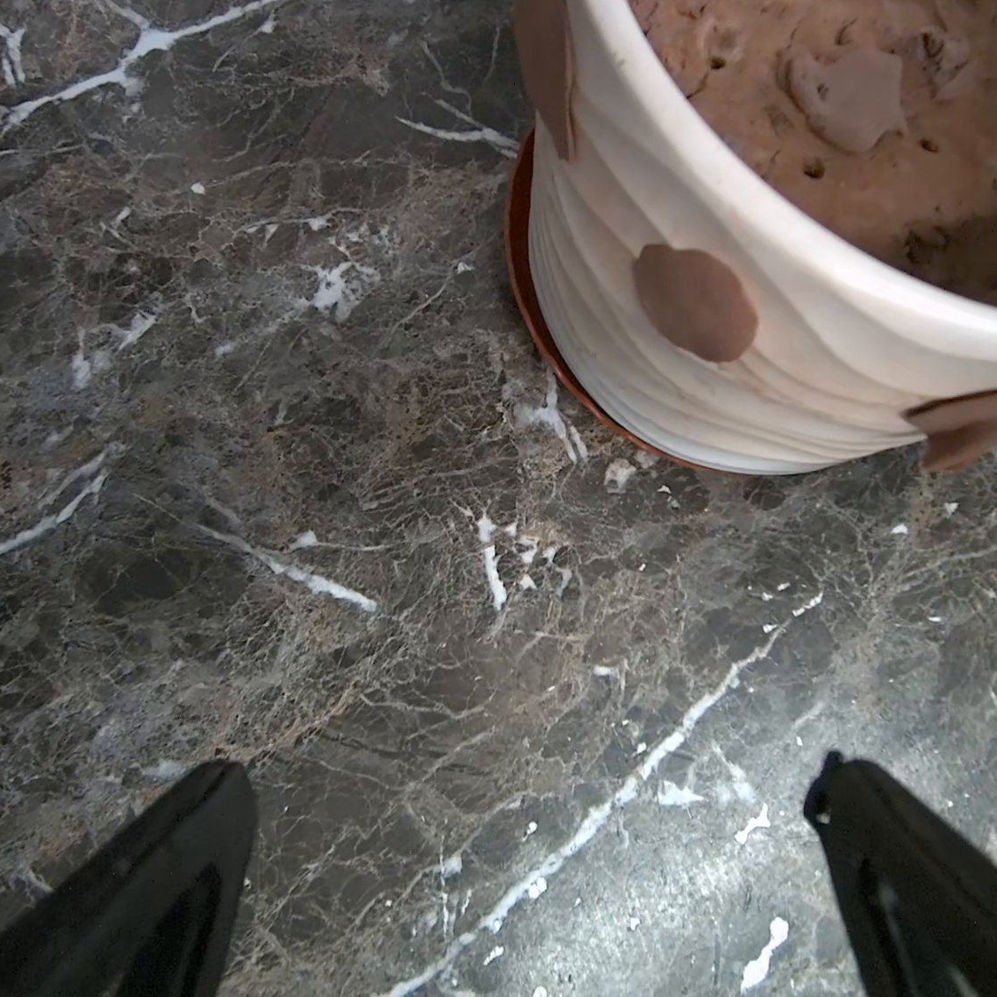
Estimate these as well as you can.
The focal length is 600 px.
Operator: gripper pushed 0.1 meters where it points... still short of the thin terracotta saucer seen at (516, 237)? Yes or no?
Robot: Yes.
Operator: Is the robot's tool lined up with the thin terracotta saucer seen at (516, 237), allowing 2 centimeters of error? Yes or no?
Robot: No.
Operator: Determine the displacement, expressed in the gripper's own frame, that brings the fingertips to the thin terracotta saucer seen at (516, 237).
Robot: 0.008 meters to the left; 0.045 meters up; 0.226 meters forward.
